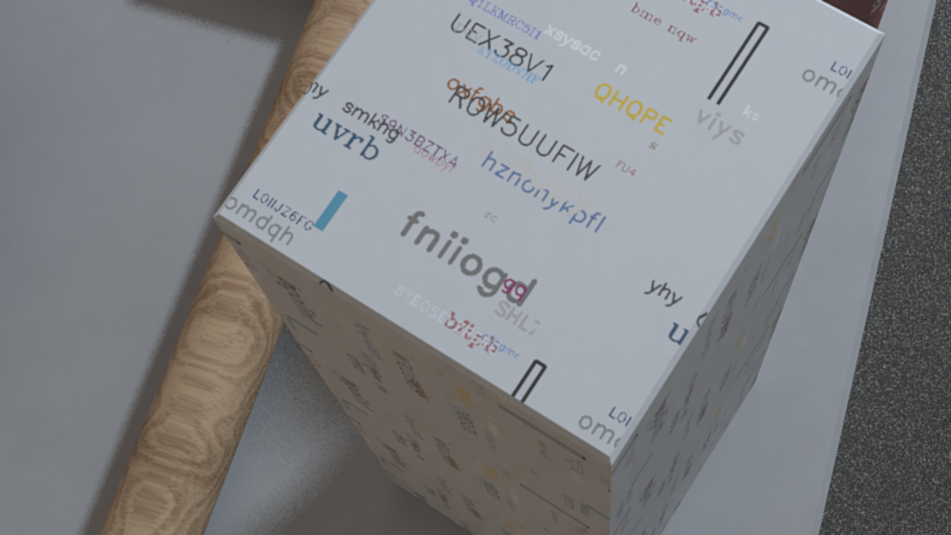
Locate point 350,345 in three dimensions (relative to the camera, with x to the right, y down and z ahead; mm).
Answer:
(-20, 12, 246)

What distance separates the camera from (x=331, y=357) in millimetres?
271

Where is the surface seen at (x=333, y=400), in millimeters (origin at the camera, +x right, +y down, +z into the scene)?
(-38, 36, 417)

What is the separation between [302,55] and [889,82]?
16.4 cm

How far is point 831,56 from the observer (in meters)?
0.218

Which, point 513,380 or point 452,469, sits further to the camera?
point 452,469

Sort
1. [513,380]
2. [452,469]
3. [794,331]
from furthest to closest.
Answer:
[794,331] → [452,469] → [513,380]

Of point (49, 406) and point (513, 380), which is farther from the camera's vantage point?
point (49, 406)

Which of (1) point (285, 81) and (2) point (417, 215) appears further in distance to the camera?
(1) point (285, 81)

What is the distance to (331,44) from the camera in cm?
42.2

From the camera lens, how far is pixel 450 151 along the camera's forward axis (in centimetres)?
21.8

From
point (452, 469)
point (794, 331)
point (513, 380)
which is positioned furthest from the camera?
point (794, 331)

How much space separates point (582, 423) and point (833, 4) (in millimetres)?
179

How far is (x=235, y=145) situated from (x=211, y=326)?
67 millimetres

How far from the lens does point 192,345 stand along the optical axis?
1.309ft

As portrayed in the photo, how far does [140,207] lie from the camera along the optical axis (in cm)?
43.9

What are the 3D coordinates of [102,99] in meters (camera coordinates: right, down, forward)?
(-0.108, -0.049, 0.451)

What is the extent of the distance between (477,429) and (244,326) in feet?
0.549

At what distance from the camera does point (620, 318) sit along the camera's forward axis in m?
0.208

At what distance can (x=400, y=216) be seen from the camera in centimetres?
21.6

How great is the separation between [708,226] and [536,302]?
26mm

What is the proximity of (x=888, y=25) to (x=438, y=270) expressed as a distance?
26.6 centimetres

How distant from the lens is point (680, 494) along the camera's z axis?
0.378 metres
